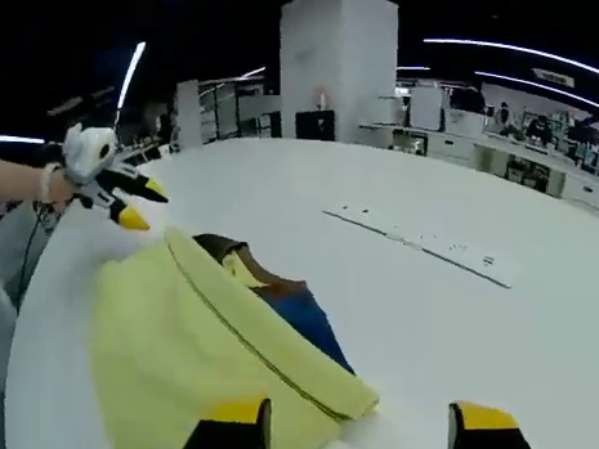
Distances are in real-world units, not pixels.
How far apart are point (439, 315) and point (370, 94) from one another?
9.771 ft

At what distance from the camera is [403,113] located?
229.1 centimetres

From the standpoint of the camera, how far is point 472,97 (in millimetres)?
2984

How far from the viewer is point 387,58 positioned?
2646mm

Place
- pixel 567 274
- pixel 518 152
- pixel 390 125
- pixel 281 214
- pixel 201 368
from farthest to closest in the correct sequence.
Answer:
pixel 390 125
pixel 518 152
pixel 281 214
pixel 567 274
pixel 201 368

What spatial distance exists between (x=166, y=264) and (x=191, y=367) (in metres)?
0.178

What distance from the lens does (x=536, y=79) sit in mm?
3455

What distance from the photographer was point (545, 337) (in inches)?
6.00

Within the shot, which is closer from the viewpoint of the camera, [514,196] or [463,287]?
[463,287]

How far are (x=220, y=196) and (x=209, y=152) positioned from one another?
2.713 feet

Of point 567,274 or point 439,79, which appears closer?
point 567,274

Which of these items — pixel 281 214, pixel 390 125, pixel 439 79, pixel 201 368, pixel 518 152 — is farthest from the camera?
pixel 439 79

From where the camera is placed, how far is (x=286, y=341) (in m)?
0.189

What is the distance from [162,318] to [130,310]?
53mm

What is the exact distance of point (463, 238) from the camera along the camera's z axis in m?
0.325

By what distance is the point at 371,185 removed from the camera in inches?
21.62

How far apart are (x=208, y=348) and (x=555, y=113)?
21.710ft

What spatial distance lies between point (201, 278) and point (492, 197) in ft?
1.922

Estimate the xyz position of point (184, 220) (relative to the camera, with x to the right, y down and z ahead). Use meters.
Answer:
(-0.205, -0.014, 0.457)

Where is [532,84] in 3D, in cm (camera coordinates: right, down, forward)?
(450.9, -337.0, 360.2)

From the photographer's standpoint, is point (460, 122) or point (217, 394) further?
point (460, 122)

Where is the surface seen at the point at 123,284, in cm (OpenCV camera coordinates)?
(-22.7, 6.1, 28.6)

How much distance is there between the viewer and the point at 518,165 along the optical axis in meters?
3.275
